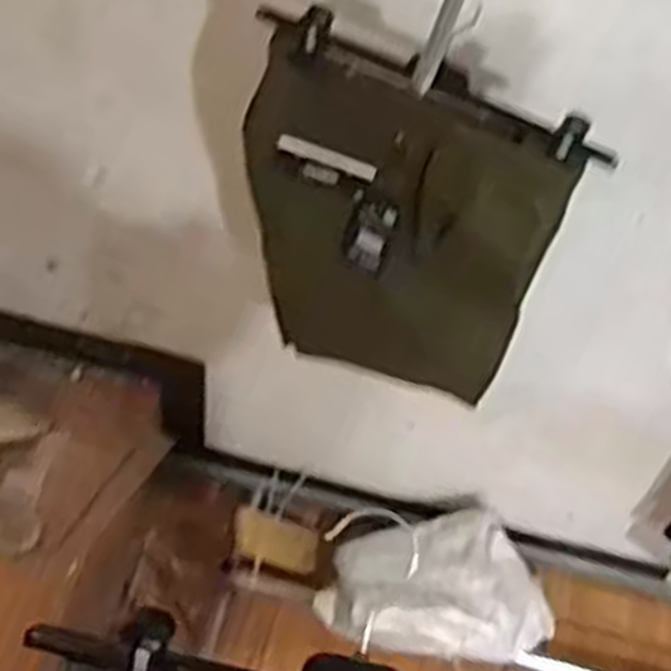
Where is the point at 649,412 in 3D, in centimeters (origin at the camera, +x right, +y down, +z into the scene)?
(45.2, 11.2, 148.8)

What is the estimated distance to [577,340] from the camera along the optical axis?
4.780 ft

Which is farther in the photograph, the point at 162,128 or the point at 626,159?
the point at 162,128

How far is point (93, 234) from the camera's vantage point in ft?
5.059

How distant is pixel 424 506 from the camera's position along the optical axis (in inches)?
67.26

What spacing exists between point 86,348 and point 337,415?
1.379 feet

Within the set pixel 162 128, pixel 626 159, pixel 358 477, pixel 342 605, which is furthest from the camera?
pixel 358 477

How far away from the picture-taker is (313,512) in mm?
1736

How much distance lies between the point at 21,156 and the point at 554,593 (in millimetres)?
1090

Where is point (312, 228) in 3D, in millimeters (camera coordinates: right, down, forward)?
(-24, -112, 1115)

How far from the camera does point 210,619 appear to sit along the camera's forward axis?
1623 mm

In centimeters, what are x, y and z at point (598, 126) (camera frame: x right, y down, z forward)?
(30.6, -24.1, 121.8)

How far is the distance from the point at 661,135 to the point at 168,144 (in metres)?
0.627

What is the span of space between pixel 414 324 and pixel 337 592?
0.583 meters

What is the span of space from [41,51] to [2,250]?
0.357 metres

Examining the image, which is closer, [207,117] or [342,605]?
[207,117]

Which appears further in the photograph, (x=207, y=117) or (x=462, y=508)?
(x=462, y=508)

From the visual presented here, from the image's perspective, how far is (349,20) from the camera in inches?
47.06

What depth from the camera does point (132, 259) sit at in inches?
61.27

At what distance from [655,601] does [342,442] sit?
589 mm

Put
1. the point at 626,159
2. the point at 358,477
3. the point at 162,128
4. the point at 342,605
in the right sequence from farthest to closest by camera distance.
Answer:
1. the point at 358,477
2. the point at 342,605
3. the point at 162,128
4. the point at 626,159

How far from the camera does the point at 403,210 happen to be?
1051 mm

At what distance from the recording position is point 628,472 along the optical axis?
157.4 cm
